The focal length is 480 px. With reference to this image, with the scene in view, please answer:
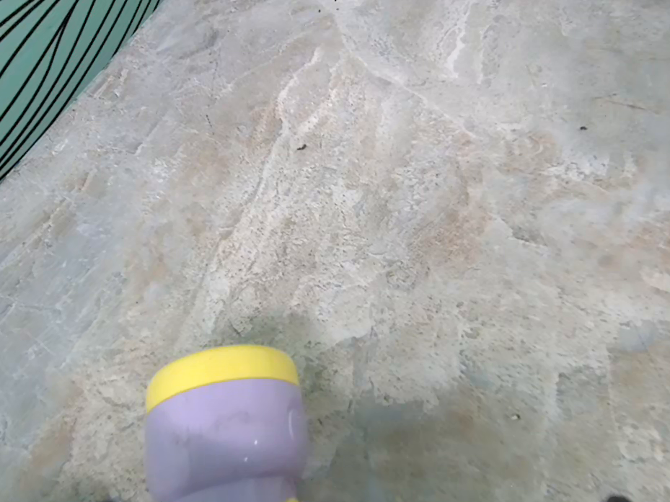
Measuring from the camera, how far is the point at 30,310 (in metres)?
0.21

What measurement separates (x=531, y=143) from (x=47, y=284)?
0.23m

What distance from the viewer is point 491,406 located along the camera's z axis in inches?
6.51

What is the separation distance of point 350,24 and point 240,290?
0.18 meters

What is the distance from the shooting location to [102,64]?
1.118 ft

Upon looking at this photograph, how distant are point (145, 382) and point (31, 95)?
20.6 centimetres

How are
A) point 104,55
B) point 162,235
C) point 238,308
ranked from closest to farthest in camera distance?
point 238,308
point 162,235
point 104,55

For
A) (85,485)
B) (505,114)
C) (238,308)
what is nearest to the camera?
(85,485)

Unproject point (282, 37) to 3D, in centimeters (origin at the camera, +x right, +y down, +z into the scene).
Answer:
(-3.2, -12.4, 29.9)

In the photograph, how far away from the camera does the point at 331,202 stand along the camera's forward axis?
0.22 meters

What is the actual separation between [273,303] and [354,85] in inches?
5.20

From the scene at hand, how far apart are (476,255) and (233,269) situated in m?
0.10

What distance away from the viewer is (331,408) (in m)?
0.17

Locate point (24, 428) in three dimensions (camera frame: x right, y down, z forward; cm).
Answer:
(-11.1, 5.9, 18.1)

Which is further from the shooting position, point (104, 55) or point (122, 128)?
point (104, 55)

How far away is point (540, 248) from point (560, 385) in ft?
0.18

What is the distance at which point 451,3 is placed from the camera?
0.30 metres

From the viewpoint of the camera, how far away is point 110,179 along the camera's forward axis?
0.24 m

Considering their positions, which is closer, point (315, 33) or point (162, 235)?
point (162, 235)

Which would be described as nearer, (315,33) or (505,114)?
(505,114)

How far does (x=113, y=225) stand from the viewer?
229mm

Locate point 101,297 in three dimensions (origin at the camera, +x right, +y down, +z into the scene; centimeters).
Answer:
(-9.7, 1.8, 20.8)

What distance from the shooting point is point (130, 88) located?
0.28 metres
